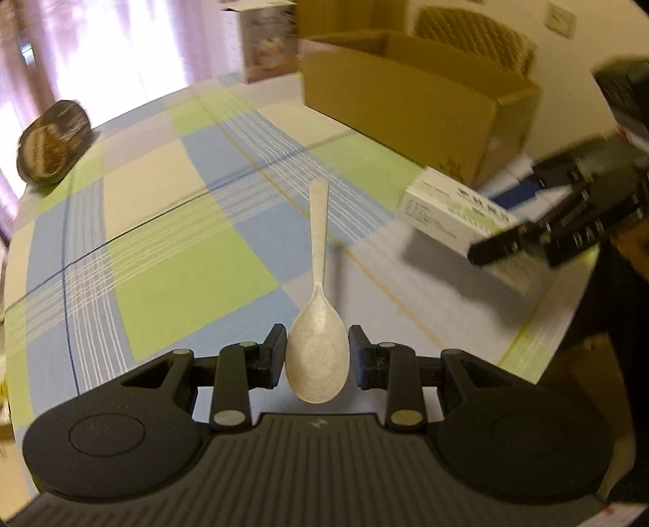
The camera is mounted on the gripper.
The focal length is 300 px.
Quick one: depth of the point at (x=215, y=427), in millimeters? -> The depth is 57 millimeters.
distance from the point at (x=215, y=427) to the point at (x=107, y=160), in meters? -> Around 0.543 meters, point to point.
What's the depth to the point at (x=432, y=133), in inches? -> 12.8 inches, roughly.
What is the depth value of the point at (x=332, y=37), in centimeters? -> 41.8 centimeters from the camera.
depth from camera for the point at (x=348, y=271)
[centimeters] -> It's 27.0 centimeters away.
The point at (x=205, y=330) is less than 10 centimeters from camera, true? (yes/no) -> no
